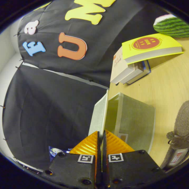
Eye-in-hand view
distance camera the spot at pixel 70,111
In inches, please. 34.7 inches, roughly.
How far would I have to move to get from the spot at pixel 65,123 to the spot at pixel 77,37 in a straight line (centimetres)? It comes to 93.9 centimetres.
